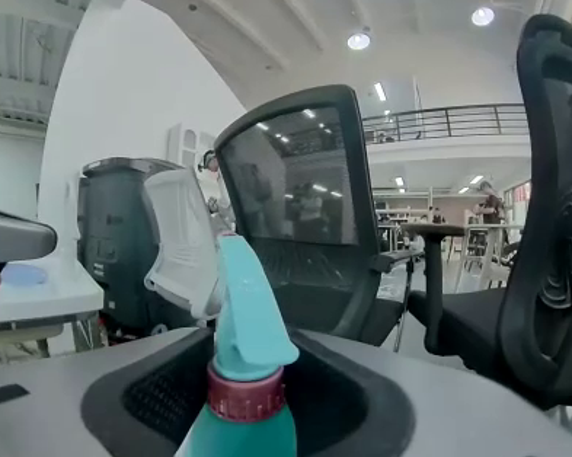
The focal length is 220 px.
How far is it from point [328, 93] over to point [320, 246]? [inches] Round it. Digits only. 13
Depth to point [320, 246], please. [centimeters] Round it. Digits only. 55
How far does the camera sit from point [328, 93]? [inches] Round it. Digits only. 15
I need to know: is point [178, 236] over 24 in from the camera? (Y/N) Y
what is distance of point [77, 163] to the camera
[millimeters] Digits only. 1050
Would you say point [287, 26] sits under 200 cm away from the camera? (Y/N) N
